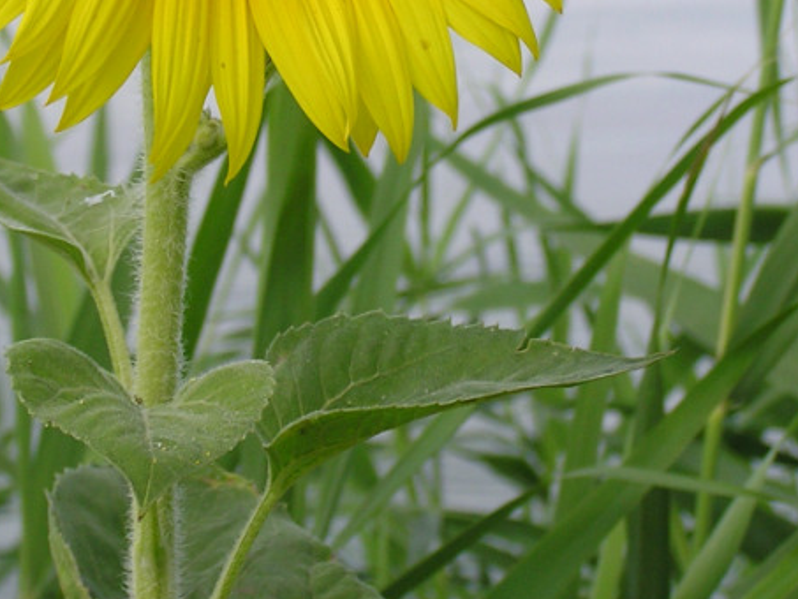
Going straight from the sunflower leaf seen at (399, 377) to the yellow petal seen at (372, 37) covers 3.0 in.
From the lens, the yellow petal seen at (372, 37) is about 22.3 in away.
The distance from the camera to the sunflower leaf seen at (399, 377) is 21.1 in.
